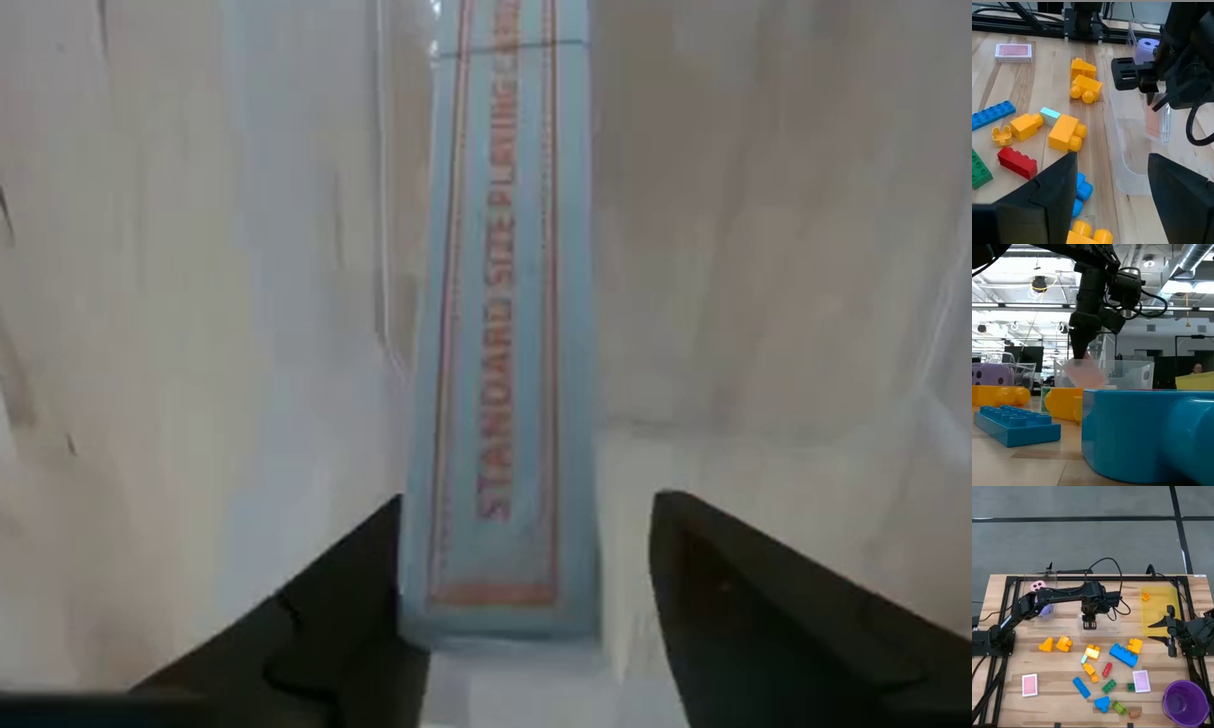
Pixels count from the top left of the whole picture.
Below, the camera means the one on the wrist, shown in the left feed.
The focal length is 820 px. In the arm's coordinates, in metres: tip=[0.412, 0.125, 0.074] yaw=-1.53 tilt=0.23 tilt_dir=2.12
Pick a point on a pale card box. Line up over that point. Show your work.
Pale card box: pixel (496, 308)
Spot straight below the gripper: (595, 315)
Gap right in the picture ~ -0.006 m
Gap up in the picture ~ 0.036 m
Picture right, in the arm's axes = (cos(yaw), sin(yaw)) = (cos(-1.53), sin(-1.53)) = (0.041, -0.999)
Picture up, in the arm's axes = (-sin(yaw), cos(yaw)) = (0.999, 0.041)
Move = gap right * picture right + gap up * picture up = -0.006 * (0.041, -0.999) + 0.036 * (0.999, 0.041) = (0.036, 0.007) m
Target = tip + move = (0.412, 0.125) + (0.036, 0.007) = (0.448, 0.132) m
Distance to move = sqrt(0.036**2 + 0.007**2) = 0.037 m
Lined up before moving (within 0.02 m)? 0.037 >= 0.02, so no
